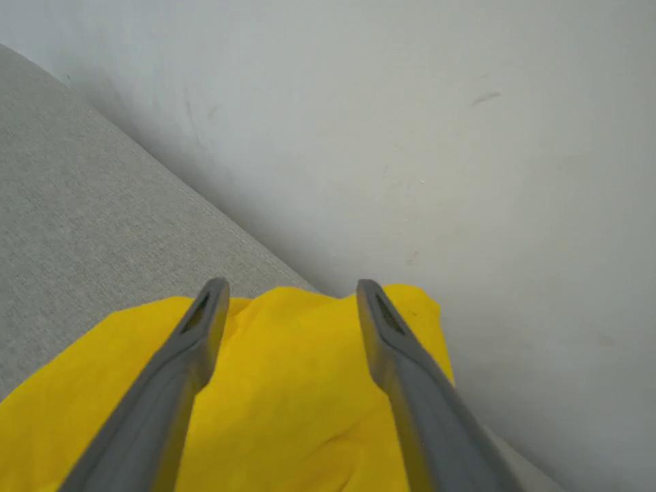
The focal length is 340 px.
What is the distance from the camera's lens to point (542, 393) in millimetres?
265

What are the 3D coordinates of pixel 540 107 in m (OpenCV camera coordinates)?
(0.093, -0.061, 0.157)

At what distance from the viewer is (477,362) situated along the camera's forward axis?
288 mm

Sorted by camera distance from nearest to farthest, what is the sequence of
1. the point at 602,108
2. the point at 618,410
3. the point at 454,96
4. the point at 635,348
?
the point at 602,108
the point at 454,96
the point at 635,348
the point at 618,410

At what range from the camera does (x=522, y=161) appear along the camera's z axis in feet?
0.575

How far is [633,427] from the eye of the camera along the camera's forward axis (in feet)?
0.769

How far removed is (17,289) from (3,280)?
0.42 inches

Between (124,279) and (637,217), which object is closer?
(637,217)

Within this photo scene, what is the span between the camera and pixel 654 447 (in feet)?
0.766

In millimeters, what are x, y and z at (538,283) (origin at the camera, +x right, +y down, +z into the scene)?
(123, 22, 212)

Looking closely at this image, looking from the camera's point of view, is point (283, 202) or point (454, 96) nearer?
point (454, 96)

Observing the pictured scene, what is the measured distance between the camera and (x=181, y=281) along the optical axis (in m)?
0.216

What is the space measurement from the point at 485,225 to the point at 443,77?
0.087m

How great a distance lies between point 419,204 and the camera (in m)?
0.227

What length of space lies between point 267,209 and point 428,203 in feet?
0.549

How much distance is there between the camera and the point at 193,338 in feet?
0.261

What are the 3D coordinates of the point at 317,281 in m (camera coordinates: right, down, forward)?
(-0.012, 0.038, 0.357)

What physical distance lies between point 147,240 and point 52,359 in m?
0.094

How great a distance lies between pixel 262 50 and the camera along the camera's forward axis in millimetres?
223

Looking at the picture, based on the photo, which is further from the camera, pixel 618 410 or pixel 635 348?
pixel 618 410

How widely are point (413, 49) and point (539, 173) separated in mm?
87

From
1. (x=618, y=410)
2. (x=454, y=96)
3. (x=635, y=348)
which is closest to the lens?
(x=454, y=96)

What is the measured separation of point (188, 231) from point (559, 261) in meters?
0.237
